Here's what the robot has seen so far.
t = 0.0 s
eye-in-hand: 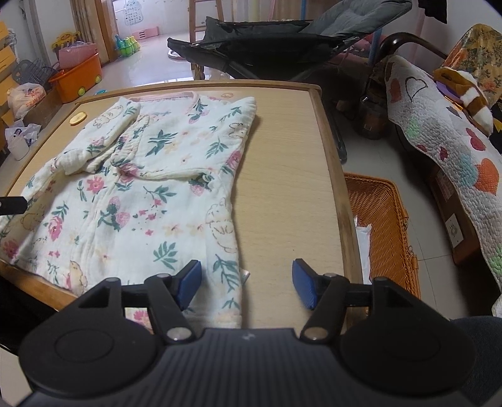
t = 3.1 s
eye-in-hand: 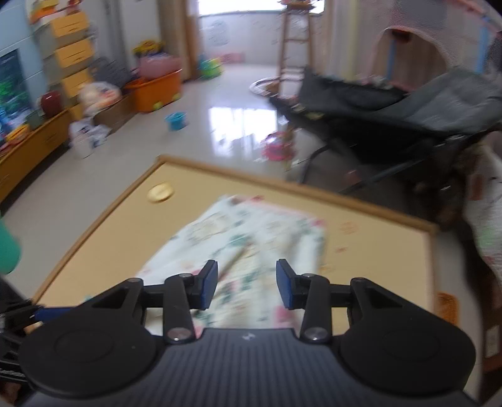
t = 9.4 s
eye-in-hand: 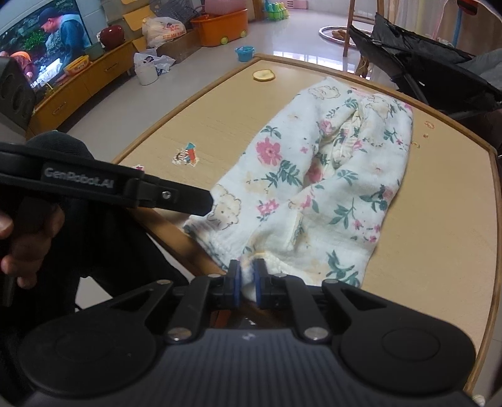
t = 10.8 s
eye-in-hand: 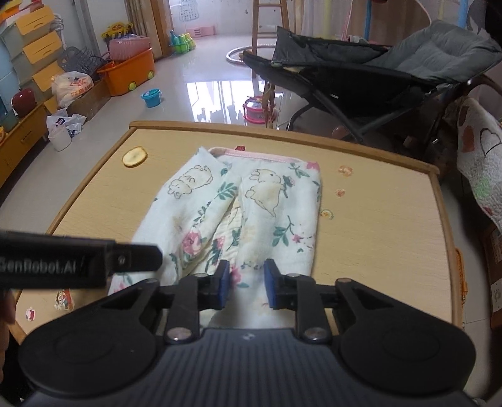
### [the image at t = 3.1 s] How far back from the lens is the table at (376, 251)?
26.5 centimetres from the camera.

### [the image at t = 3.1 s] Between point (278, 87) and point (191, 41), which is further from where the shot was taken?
Point (191, 41) is farther.

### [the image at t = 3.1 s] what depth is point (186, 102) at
198.9 centimetres from the camera.

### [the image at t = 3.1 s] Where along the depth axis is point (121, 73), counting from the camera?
I'd estimate 167.8 centimetres.

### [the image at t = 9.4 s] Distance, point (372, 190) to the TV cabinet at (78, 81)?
It's about 182.8 centimetres.

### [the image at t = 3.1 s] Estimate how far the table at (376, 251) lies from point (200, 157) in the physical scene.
Just about 115.0 centimetres.

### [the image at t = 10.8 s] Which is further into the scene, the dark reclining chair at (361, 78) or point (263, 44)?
Point (263, 44) is the more distant one.

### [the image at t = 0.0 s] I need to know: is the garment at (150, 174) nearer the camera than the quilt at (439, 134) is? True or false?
true

